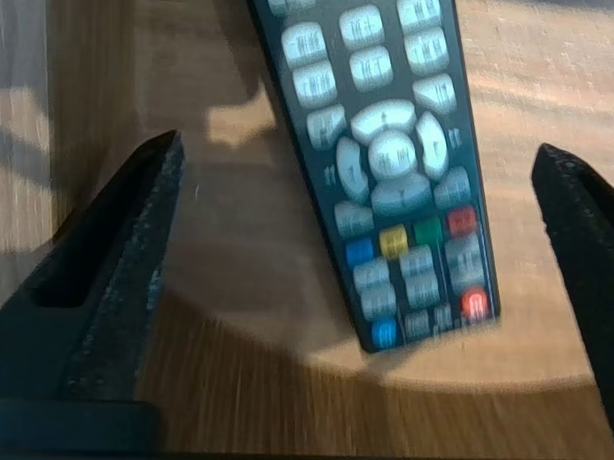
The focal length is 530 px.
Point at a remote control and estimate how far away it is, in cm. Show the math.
Position in the image: (367, 75)
Opposite edges: (285, 112), (463, 63)
Size in pixels = sqrt((463 - 285)^2 + (112 - 63)^2) = 185 px
Real size: about 5.0 cm
Depth = focal length * real size / size in pixels = 530 * 5.0 / 185 = 14.3 cm
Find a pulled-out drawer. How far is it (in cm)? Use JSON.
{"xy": [613, 115], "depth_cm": 16.9}
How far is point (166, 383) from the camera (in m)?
0.149
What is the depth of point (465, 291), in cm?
17.0
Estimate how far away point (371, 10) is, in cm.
13.6
